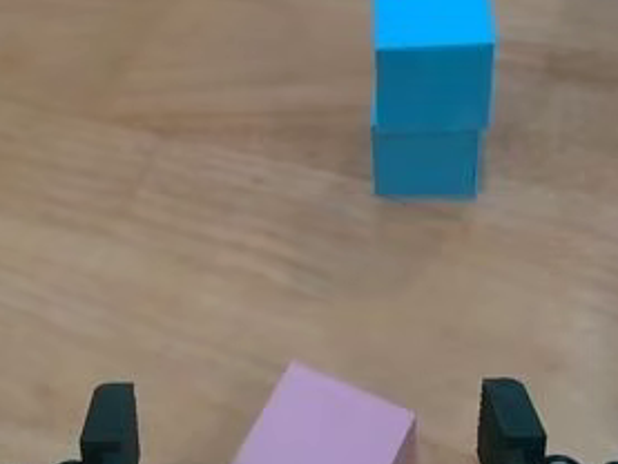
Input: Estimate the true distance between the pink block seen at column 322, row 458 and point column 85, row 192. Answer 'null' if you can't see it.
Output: approximately 13.4 centimeters
